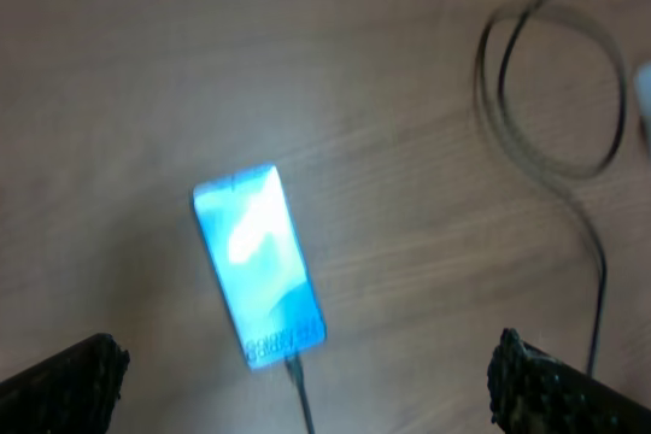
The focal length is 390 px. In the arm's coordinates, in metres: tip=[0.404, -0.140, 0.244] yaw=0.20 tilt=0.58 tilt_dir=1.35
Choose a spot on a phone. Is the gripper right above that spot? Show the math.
Phone: at (240, 203)
Where the gripper would land: (236, 275)
Gap right in the picture ≈ 0.002 m
Gap up in the picture ≈ 0.061 m
Picture right, in the arm's axes = (cos(yaw), sin(yaw)) = (cos(0.20), sin(0.20)) = (0.980, 0.199)
Picture up, in the arm's axes = (-sin(yaw), cos(yaw)) = (-0.199, 0.980)
Move = gap right · picture right + gap up · picture up = 0.002 · (0.980, 0.199) + 0.061 · (-0.199, 0.980) = (-0.010, 0.060) m
Target = tip + move = (0.404, -0.140) + (-0.010, 0.060) = (0.394, -0.080) m
Distance to move = √((-0.010)² + 0.060²) = 0.061 m
Lined up (within 0.02 m)? 0.061 ≥ 0.02, so no
